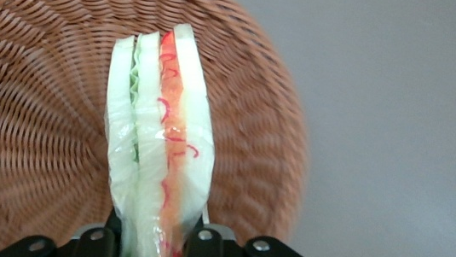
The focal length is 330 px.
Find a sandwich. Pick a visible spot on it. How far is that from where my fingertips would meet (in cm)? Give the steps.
Where the fingertips would meet: pixel (161, 209), depth ≈ 16.3 cm
Sandwich: pixel (158, 150), depth ≈ 12.9 cm
Forward = object depth - fingertip depth = 12.9 - 16.3 = -3.4 cm
Right of the fingertips ≈ 0.2 cm
Down from the fingertips ≈ -3.4 cm
Total distance = sqrt(forward^2 + right^2 + down^2) = sqrt((-3.4)^2 + 0.2^2 + (-3.4)^2) = 4.8 cm
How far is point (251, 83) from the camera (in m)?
0.261
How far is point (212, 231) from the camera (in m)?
0.118
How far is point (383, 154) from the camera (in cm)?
31.8
